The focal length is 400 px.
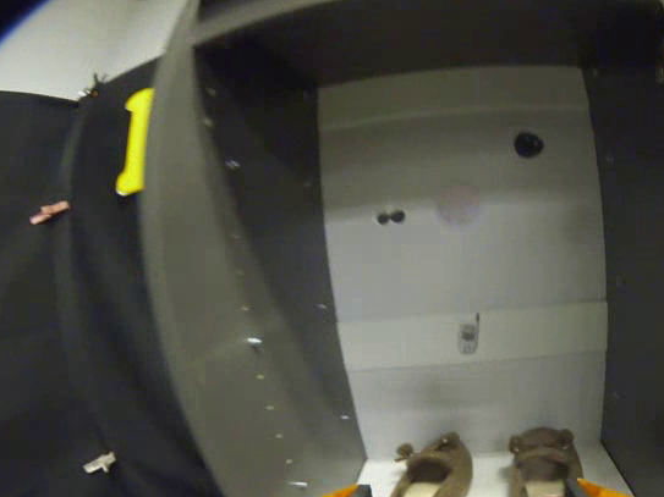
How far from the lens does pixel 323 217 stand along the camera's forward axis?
0.516 m

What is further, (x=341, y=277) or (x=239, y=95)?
(x=341, y=277)

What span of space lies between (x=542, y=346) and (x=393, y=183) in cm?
30.1

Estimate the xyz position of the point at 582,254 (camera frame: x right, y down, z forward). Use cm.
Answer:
(29.3, -0.2, 41.2)

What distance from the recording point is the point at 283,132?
1.377ft

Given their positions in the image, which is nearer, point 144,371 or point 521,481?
point 521,481

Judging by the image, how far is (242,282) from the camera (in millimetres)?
322

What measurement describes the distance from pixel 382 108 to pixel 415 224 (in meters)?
0.184

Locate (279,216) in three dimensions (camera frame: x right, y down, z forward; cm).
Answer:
(-5.4, -3.7, 40.3)

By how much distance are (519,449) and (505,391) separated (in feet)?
0.357

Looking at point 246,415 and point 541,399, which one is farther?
point 541,399

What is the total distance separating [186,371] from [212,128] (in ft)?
0.653

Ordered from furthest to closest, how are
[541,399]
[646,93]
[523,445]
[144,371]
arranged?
1. [144,371]
2. [541,399]
3. [523,445]
4. [646,93]

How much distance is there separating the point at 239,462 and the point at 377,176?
39.2 cm

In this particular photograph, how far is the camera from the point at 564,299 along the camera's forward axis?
16.55 inches

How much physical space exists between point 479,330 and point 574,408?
18.4 cm

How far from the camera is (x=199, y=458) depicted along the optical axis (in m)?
0.723

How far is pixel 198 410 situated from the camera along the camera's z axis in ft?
0.763

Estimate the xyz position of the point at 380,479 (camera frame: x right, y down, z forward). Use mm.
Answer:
(44, 348, 450)

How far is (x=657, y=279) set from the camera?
0.258 metres

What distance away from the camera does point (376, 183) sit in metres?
0.500

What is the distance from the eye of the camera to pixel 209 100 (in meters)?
0.289

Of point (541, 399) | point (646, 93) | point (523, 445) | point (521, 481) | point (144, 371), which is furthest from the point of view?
point (144, 371)
